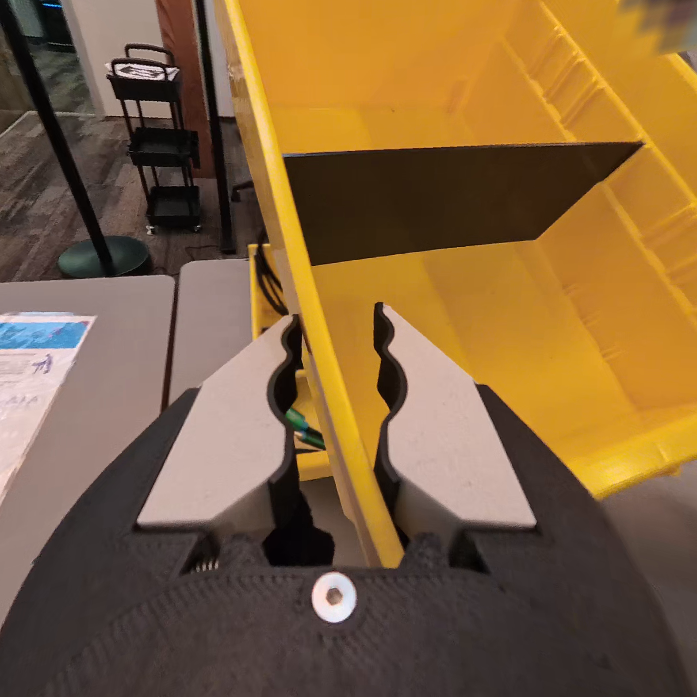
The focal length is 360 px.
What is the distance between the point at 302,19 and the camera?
20.8 cm

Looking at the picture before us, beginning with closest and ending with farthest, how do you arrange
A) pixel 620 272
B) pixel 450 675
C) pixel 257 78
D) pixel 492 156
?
pixel 450 675, pixel 257 78, pixel 492 156, pixel 620 272

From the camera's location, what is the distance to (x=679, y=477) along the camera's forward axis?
412 millimetres

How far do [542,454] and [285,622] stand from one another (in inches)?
2.31

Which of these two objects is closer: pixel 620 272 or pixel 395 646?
pixel 395 646

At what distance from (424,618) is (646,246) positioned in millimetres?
230

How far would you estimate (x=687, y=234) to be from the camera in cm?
18.2

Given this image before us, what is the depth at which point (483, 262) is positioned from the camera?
0.232m

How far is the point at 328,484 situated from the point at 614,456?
0.263 metres

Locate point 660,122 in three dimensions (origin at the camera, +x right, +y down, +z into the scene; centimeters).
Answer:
(15.7, -11.4, 18.6)

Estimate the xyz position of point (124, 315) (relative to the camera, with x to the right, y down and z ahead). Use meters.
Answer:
(-0.329, -0.049, 0.511)

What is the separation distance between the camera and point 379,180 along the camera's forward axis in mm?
161

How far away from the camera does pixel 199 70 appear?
2048 mm

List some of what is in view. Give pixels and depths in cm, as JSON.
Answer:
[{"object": "flat black divider", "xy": [440, 197], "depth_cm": 18.4}, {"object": "empty yellow plastic bin", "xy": [486, 339], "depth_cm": 21.3}]

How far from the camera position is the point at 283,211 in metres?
0.111

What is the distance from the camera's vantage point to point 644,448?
0.497 feet

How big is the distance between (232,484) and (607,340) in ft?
0.779

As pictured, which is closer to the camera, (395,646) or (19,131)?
(395,646)
